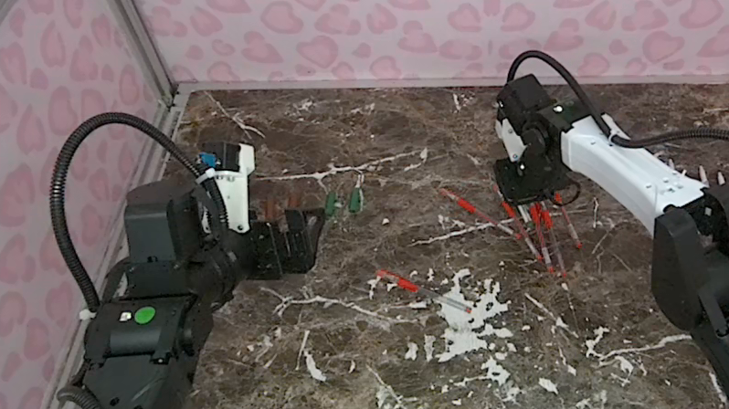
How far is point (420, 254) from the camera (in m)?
1.014
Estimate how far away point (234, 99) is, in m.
1.220
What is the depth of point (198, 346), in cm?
55.7
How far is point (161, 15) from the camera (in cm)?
115.7
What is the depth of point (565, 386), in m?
0.885
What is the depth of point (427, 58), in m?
1.234
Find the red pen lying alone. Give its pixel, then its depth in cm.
(384, 273), 99.0 cm
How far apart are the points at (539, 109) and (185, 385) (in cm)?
52.6
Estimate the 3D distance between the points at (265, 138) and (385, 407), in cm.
51.4
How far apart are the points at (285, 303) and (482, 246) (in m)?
0.294
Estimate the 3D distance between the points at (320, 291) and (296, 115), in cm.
34.9
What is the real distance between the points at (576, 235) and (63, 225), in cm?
69.3
